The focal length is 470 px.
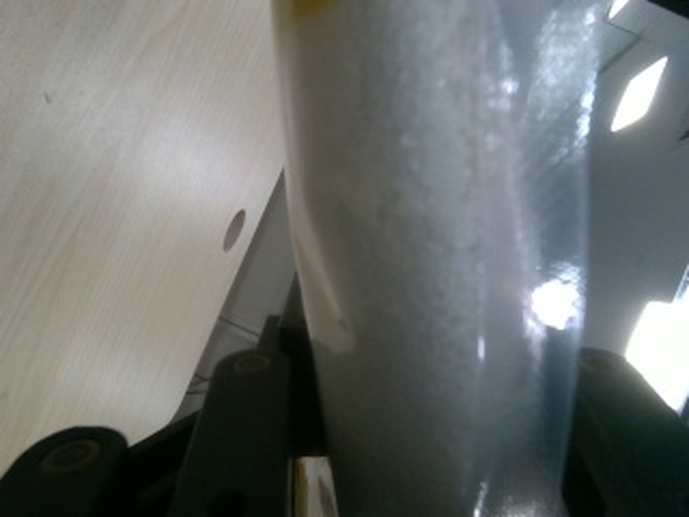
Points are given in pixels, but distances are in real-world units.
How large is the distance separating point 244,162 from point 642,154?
8.968 feet

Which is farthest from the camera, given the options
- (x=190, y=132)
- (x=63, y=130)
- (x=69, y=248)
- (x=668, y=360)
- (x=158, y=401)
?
(x=668, y=360)

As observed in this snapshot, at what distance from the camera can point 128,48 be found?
22.9cm

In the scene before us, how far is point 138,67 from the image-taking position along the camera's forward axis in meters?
0.24

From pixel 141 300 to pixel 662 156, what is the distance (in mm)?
2862

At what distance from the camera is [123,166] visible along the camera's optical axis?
10.57 inches

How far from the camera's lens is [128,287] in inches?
13.40

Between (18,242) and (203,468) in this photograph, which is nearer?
(203,468)

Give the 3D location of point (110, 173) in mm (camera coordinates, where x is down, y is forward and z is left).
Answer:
(-47, 260, 129)

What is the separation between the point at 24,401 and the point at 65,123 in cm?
17.4

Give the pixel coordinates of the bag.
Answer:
(438, 248)

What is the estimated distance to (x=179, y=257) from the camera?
0.41 meters

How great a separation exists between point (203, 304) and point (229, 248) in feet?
0.23

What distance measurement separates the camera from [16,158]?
0.636 ft

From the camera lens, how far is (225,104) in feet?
1.17

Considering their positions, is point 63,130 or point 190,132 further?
point 190,132

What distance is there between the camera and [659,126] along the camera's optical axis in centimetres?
249.8

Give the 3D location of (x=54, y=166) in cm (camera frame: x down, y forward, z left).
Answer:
(-4.2, 21.8, 13.4)
